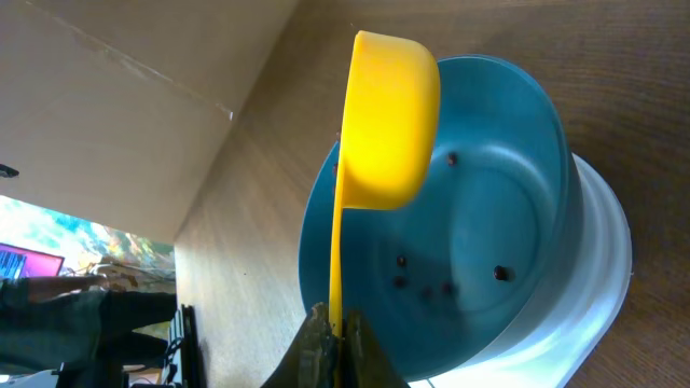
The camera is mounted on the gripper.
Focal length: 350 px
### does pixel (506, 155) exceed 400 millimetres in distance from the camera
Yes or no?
No

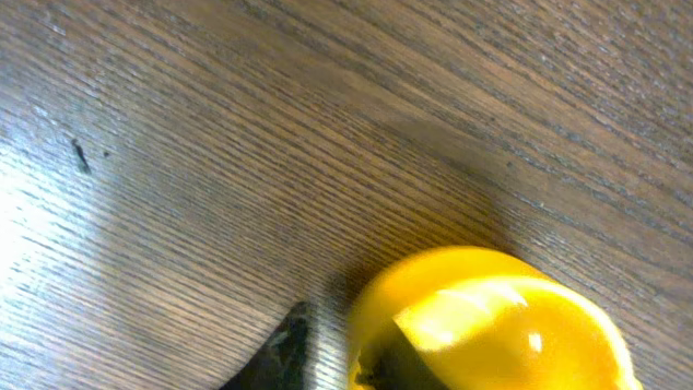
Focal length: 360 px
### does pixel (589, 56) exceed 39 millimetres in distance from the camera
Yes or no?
Yes

